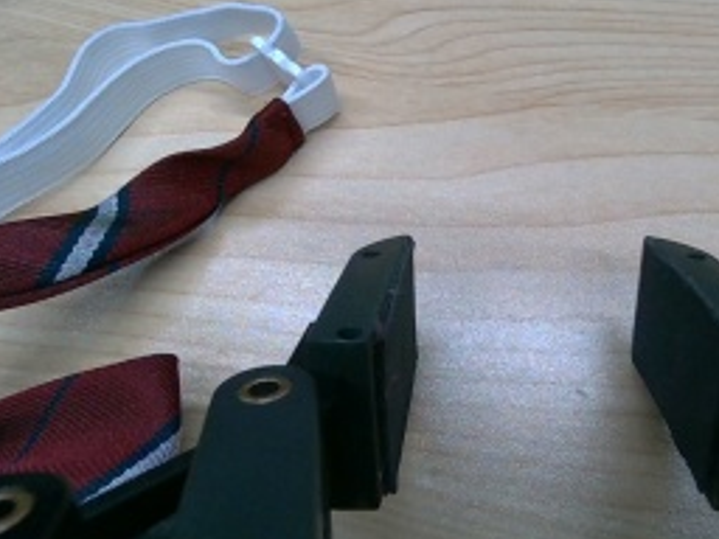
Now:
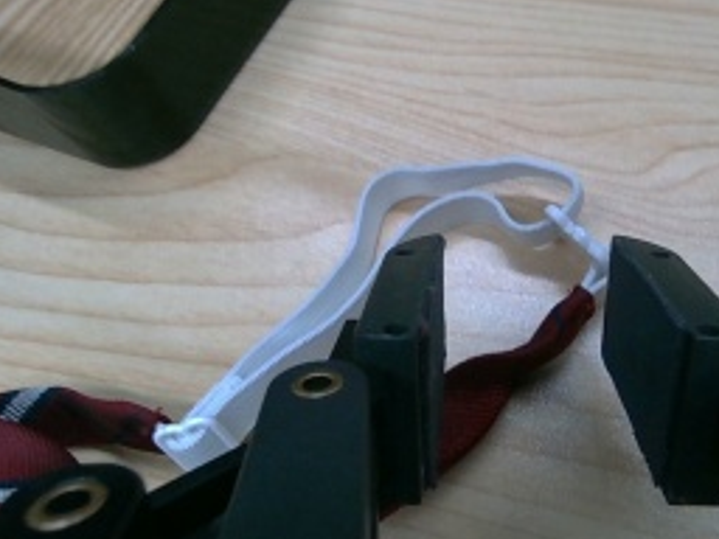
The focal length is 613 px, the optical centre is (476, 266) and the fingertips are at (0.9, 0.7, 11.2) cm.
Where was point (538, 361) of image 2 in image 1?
[246, 174]
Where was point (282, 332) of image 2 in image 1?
out of view
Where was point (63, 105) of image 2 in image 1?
out of view
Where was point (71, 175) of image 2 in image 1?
out of view
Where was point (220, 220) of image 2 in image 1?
out of view
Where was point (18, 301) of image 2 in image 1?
out of view
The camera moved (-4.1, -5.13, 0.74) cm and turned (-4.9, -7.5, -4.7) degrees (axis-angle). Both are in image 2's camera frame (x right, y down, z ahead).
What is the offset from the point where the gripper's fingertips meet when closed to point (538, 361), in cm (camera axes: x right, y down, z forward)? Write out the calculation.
Same point in image 1: (246, 174)
Lens distortion: small
Corrected for the turn = (246, 174) rotated by (4.9, 7.5, 4.7) degrees = (341, 109)
Parallax in y = 109 - 361 = -252 px
Pixels from centre = 109 - 266 = -157 px
Depth = (focal length × move down - pixels from centre × move ahead) / parallax = (613 × (-5.13) - (-157) × 0.74) / (-252) = (-3144.69 - (-116.18)) / (-252) = -3028.51 / (-252) = 12.0 cm
Right of the camera = (x - centre x) × depth / focal length = (538 - 476) × 12.0 / 613 = 1.2 cm
Down from the camera = (y - centre y) × depth / focal length = (361 - 266) × 12.0 / 613 = 1.9 cm
Offset = (right, down, depth) - fingertips = (1.2, 1.9, 12.0) - (0.9, 0.7, 11.2) = (0.3, 1.2, 0.8) cm
Between the fingers? maybe
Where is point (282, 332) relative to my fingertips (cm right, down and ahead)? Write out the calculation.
Same point in image 1: out of view, so can't triangulate
Estimated depth ≈ 10.3 cm
Right of the camera = (x - centre x) × depth / focal length = (282 - 476) × 10.3 / 613 = -3.3 cm
Down from the camera = (y - centre y) × depth / focal length = (332 - 266) × 10.3 / 613 = 1.1 cm
Offset = (right, down, depth) - fingertips = (-3.3, 1.1, 10.3) - (0.9, 0.7, 11.2) = (-4.2, 0.4, -0.9) cm
Between the fingers? maybe
